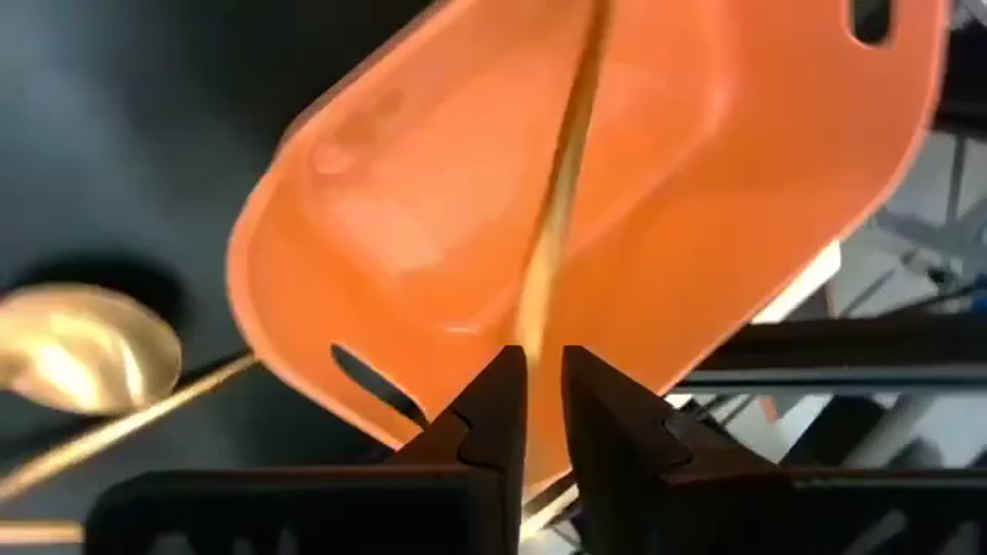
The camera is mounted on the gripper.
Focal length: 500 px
Relative to where the gripper currently aims, the gold utensil handle at (80, 447) lies 15.9 cm to the left and 6.0 cm down.
Ignoring sideways offset, the gold utensil handle at (80, 447) is ahead of the fingertips along the tool axis by 4.8 cm.
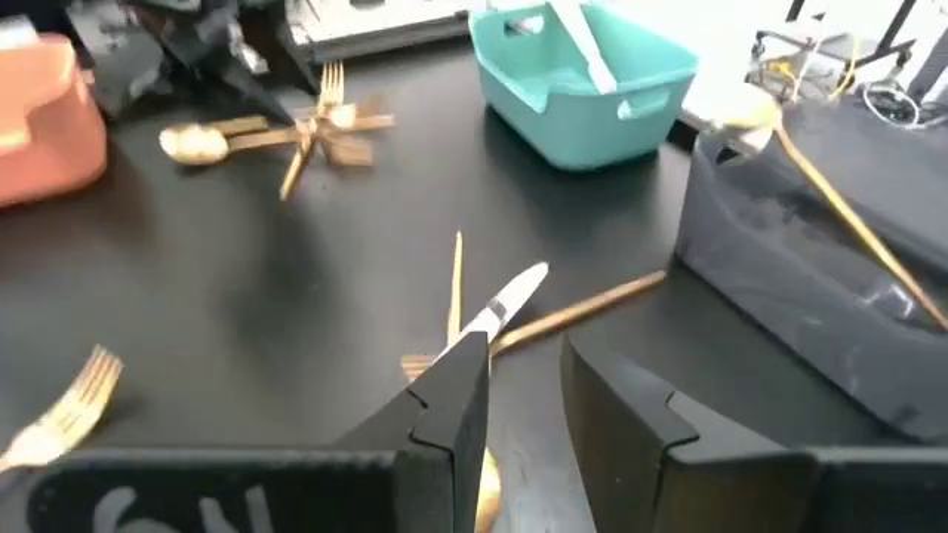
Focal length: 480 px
Relative to where the gripper currently aims, the spoon at (196, 145) lies 27.0 cm to the left and 0.8 cm up.
Ignoring sideways offset, the spoon at (196, 145) is ahead of the fingertips along the tool axis by 34.1 cm.
